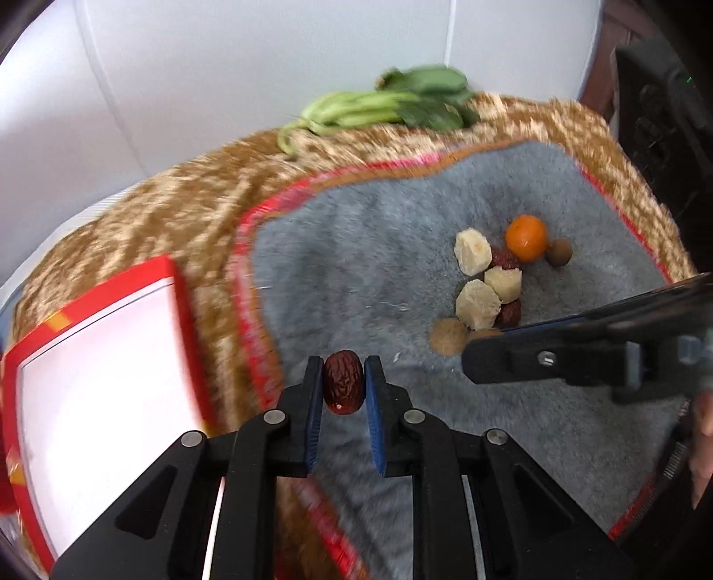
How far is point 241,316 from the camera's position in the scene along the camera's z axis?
15.3 cm

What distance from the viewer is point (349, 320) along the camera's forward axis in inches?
6.35

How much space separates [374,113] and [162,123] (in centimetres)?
23.0

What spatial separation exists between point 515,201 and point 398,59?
0.214 m

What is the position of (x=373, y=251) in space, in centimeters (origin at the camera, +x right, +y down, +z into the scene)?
(2.0, -2.6, 17.6)

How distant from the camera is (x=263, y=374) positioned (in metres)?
0.139

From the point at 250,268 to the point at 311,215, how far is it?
5.4 cm

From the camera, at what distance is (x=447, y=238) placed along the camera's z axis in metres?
0.189

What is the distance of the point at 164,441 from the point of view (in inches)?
4.72

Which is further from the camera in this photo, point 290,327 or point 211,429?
point 290,327

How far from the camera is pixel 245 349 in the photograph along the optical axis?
14.6cm

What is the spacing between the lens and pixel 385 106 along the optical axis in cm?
24.3

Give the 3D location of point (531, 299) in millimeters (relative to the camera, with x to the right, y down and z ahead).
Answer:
(139, 5, 167)

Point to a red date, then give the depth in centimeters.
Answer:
(342,387), 10.9 centimeters

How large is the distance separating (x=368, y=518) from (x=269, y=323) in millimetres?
119

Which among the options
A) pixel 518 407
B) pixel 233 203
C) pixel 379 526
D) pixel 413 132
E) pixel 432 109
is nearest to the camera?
pixel 379 526

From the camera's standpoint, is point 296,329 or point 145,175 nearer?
point 296,329

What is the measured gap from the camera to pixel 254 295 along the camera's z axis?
6.17 inches
